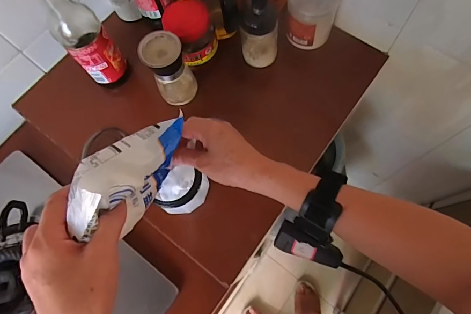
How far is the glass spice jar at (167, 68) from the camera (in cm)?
52.7
